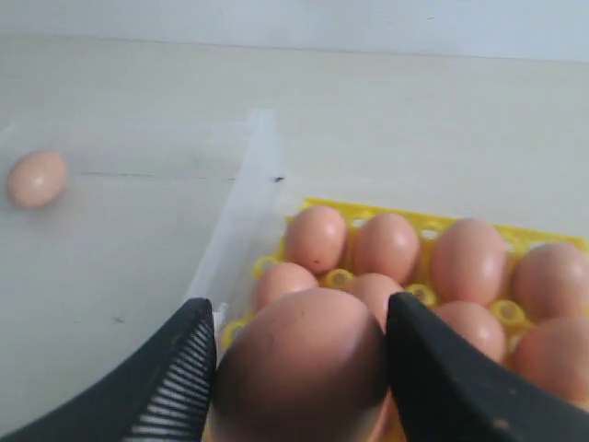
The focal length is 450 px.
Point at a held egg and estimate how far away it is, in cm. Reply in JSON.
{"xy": [304, 378], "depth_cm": 9.6}
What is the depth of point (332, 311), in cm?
10.5
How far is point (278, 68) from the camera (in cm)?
54.5
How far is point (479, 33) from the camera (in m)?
0.489
